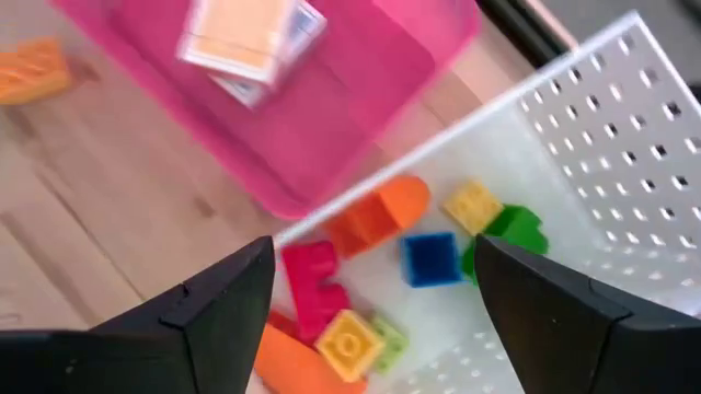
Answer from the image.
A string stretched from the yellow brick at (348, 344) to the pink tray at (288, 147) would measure 6.1 inches.
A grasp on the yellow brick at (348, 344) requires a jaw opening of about 1.6 inches.
